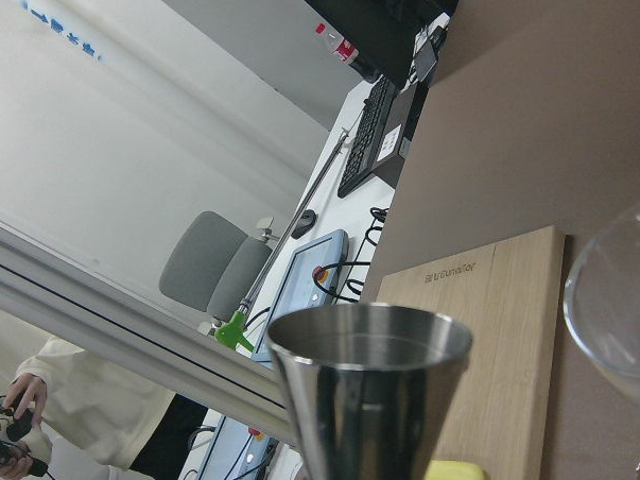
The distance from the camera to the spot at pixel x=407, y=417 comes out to 18.0 cm.
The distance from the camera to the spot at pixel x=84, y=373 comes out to 128.6 cm.
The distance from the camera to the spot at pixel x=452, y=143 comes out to 70.6 cm.
